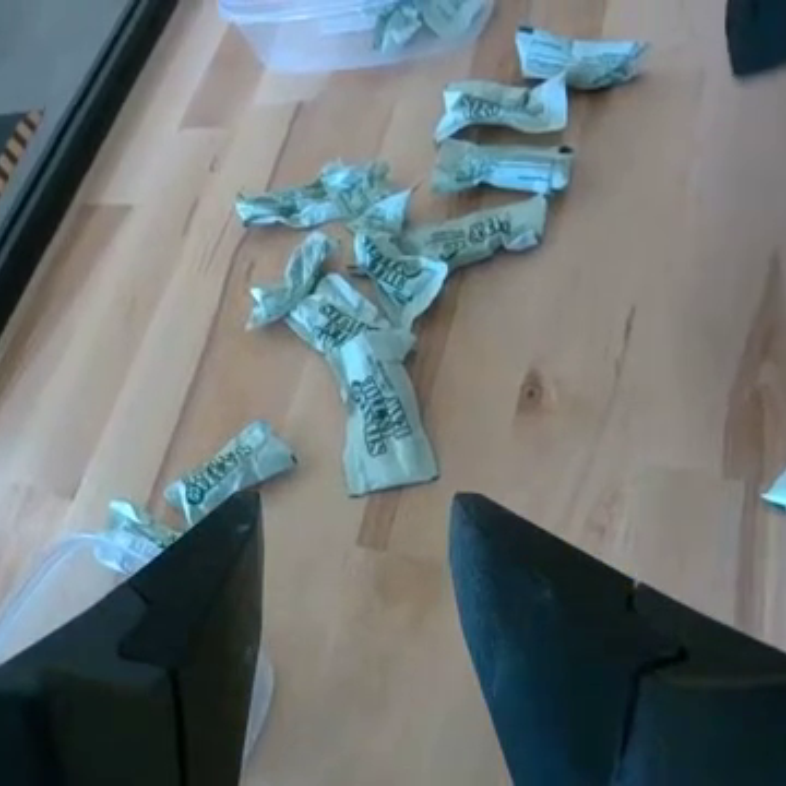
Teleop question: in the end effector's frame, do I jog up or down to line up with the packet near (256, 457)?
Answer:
Down.
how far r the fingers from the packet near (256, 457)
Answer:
Around 161mm.
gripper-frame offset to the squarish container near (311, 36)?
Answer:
3mm to the left; 107mm up; 301mm forward.
